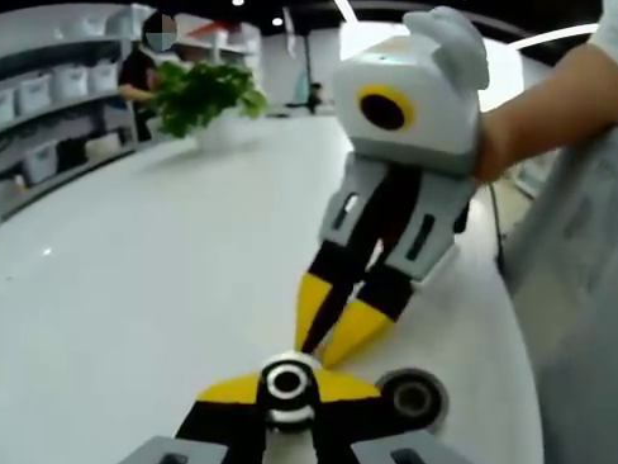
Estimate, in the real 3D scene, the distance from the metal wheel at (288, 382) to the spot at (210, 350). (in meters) 0.065 meters
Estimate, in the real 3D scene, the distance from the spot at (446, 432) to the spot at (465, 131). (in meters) 0.150 meters
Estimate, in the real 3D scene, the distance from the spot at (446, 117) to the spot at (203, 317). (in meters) 0.196 meters
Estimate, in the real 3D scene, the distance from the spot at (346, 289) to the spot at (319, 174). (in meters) 0.349 meters
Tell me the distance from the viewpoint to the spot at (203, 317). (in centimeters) 17.9 centimeters
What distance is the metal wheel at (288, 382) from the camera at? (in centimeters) 11.6 centimeters
